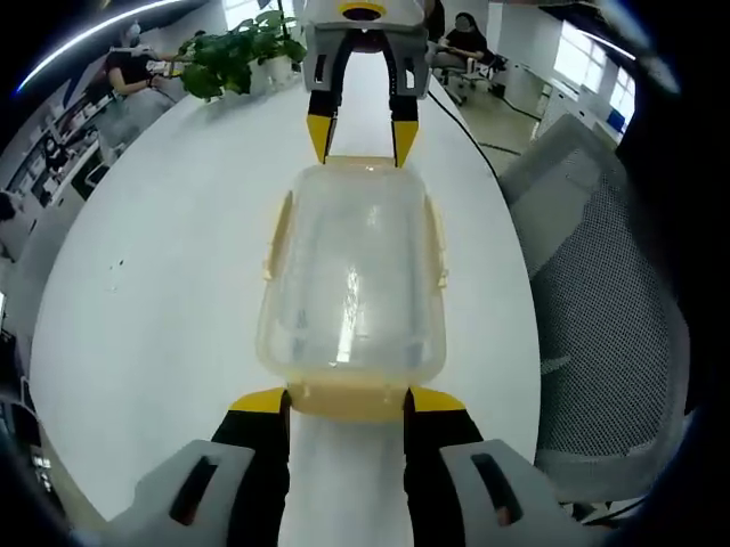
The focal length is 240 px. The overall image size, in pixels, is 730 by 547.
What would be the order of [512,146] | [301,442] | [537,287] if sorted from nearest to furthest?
[301,442]
[537,287]
[512,146]

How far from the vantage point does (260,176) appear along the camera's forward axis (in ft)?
1.049

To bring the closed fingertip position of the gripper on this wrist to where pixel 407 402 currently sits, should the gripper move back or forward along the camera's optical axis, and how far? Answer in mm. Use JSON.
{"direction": "back", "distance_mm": 27}

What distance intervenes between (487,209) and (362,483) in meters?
0.339

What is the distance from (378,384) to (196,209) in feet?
1.151

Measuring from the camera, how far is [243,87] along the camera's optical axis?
1.463 ft

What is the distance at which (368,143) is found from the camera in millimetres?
349

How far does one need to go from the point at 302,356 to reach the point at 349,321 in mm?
46

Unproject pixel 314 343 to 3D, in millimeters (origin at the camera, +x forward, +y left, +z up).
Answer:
(182, 34, -53)

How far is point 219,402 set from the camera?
0.179m

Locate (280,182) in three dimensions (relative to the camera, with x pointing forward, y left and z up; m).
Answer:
(0.309, 0.108, 0.130)

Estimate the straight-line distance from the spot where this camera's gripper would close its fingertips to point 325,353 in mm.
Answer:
59

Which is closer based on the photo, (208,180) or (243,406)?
(243,406)

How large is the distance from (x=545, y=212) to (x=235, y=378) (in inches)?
16.23

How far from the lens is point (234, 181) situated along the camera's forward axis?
1.049 ft

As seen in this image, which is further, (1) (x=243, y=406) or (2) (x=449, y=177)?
(2) (x=449, y=177)

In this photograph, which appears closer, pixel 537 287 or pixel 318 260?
pixel 318 260

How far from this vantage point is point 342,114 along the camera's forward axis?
1.339ft

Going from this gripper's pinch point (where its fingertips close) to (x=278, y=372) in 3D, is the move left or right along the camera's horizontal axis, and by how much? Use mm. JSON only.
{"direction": "left", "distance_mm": 59}

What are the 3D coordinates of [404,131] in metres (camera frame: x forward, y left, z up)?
(0.180, -0.041, 0.125)

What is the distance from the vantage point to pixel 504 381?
0.594ft

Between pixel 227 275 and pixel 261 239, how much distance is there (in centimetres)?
5.7

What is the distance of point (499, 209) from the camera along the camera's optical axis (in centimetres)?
28.0

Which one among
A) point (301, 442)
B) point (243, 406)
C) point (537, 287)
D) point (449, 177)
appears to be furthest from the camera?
point (449, 177)

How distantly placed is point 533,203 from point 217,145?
58.2cm

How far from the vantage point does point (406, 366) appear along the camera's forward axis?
0.175 meters

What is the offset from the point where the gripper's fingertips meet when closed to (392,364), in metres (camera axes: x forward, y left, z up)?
(0.051, -0.030, -0.017)
